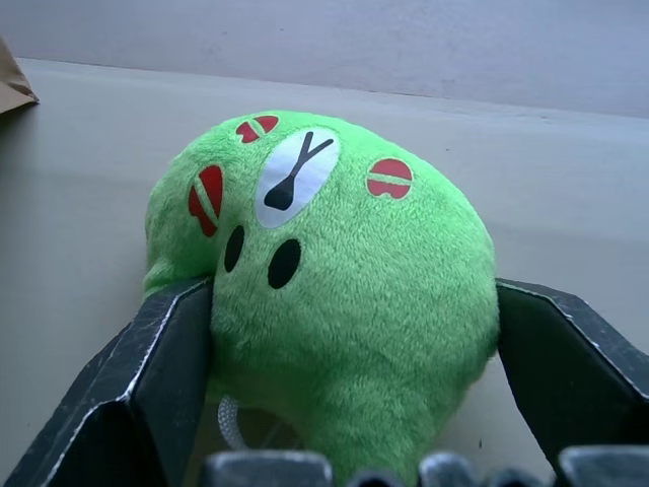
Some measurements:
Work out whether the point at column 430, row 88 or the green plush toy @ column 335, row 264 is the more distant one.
point at column 430, row 88
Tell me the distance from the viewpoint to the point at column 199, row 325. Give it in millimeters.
82
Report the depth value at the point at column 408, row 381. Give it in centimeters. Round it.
7
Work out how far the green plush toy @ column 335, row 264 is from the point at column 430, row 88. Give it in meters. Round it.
0.09
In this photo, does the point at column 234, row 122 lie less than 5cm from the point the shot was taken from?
no
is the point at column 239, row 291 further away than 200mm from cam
no
